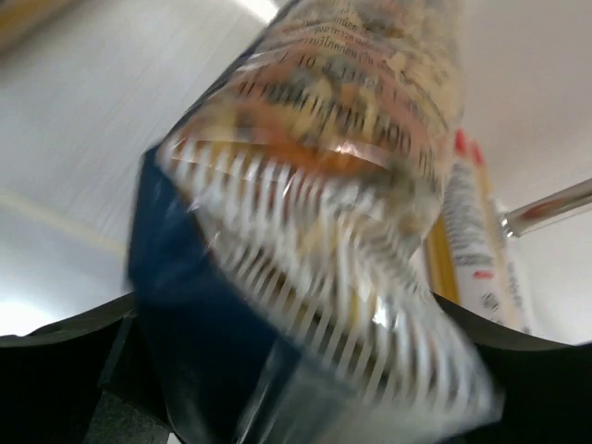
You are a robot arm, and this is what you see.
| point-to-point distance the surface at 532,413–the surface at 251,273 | 1.8 inches |
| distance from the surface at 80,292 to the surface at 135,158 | 3.3 inches |
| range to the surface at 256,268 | 2.4 inches |
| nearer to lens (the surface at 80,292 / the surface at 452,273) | The surface at 80,292 |
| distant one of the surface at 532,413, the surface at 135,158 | The surface at 135,158 |
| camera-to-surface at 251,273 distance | 2.4 inches |
